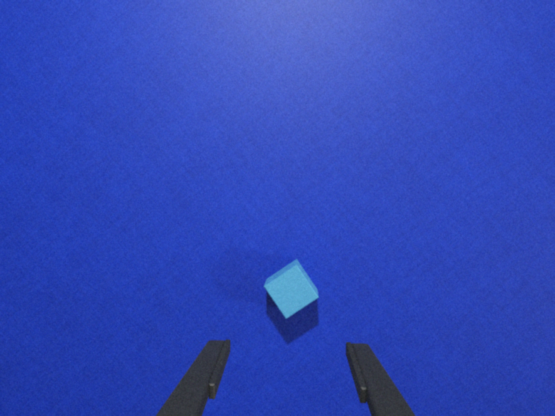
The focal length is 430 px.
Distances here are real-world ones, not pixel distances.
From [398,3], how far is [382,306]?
171mm

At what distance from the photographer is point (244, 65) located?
24.7 cm

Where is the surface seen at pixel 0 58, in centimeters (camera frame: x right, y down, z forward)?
(-16.2, -8.7, 25.4)

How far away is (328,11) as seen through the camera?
0.800 ft

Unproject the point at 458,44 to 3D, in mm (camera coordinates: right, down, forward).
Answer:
(100, -91, 241)

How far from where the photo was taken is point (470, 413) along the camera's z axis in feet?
0.814

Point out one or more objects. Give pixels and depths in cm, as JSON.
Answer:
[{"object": "block", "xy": [291, 289], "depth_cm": 22.9}]

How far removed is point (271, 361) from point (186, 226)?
0.305 feet

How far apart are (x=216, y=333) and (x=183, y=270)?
42mm

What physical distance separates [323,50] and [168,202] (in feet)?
0.406

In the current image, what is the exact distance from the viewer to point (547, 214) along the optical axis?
24.2 centimetres

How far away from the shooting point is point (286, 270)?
0.232m

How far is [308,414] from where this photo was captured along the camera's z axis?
0.829 ft

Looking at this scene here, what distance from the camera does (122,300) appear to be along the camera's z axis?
0.839 ft

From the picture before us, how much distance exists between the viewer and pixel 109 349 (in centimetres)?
25.7
